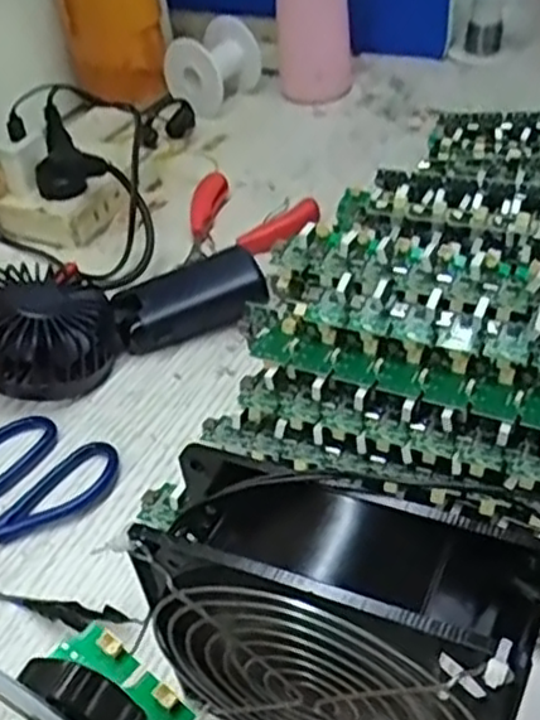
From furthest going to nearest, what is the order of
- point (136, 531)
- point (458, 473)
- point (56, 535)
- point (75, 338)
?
point (75, 338)
point (56, 535)
point (458, 473)
point (136, 531)

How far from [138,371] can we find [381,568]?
28.2 centimetres

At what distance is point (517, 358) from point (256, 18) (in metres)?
0.579

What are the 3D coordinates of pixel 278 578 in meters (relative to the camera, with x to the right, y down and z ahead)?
(0.002, 0.059, 0.211)

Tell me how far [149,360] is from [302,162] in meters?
0.250

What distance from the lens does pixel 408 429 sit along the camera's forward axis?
0.367 metres

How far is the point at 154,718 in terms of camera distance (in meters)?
0.211

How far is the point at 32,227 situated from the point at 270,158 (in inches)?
7.76

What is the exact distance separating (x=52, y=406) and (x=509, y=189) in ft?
0.951

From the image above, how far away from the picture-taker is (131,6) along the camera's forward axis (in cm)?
68.6

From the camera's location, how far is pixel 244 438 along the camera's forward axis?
392 mm

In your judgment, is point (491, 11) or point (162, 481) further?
point (491, 11)

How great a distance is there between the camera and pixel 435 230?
421 millimetres

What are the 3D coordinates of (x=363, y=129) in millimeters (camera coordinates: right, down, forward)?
(78, -188, 690)

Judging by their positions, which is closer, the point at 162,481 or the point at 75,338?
the point at 162,481

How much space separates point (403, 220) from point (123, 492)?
20.4 centimetres

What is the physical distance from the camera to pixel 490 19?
0.742m

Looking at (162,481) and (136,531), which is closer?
(136,531)

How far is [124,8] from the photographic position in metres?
0.684

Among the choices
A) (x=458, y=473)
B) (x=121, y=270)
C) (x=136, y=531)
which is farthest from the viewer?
(x=121, y=270)

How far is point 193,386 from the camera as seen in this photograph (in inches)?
18.46

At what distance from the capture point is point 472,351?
0.375m

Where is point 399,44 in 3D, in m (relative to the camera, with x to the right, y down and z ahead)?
(0.119, -0.287, 0.776)
